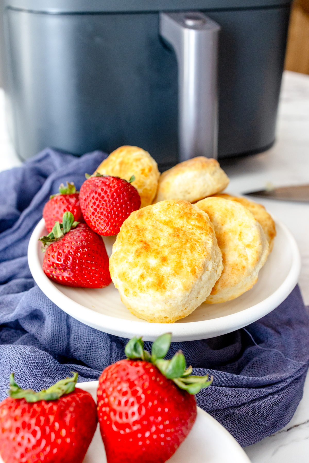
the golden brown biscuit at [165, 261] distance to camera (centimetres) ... 35.7
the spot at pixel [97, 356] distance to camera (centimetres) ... 38.1
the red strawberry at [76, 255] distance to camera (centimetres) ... 38.9
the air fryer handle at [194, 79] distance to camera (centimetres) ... 50.1
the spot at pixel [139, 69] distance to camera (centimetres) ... 52.4
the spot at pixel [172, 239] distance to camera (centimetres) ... 36.6
